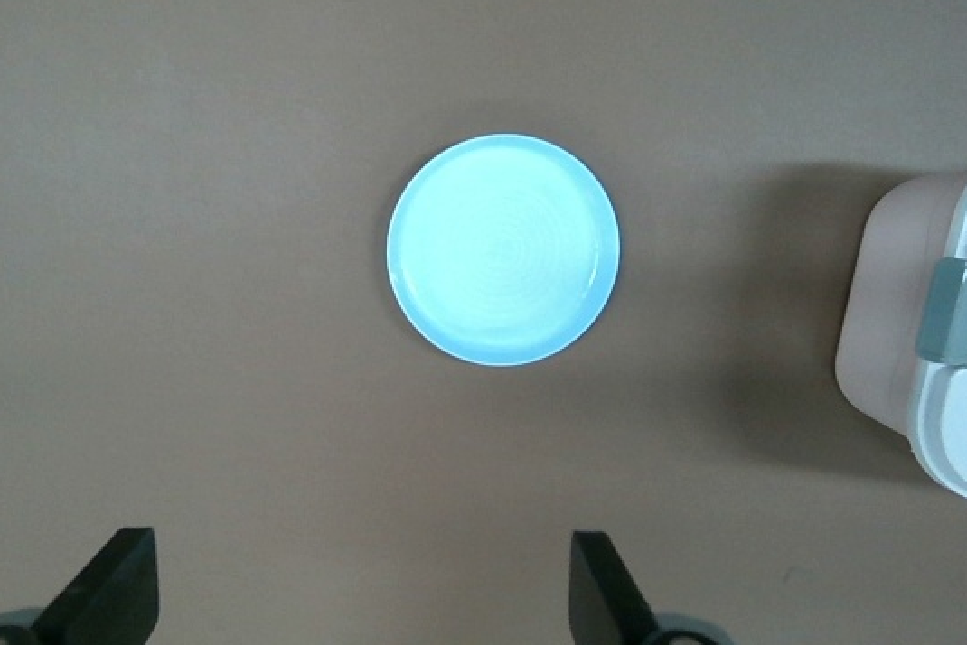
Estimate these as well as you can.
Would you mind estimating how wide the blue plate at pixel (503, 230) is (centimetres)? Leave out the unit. 18.5
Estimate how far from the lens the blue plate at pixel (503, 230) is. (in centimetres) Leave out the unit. 57.1
